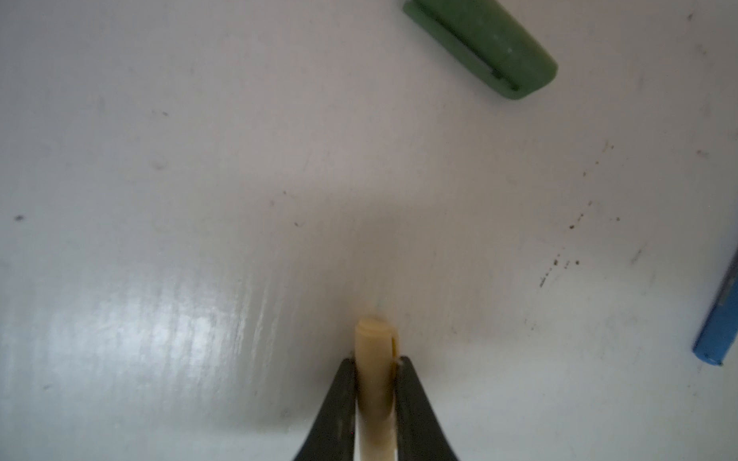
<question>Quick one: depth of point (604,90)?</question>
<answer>Depth: 4.1 in.</answer>
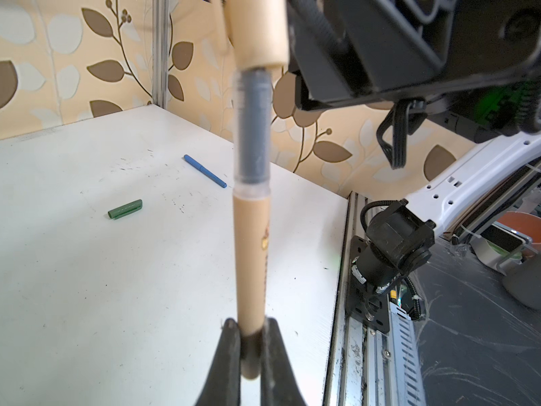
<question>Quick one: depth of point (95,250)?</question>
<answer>Depth: 12.3 in.</answer>
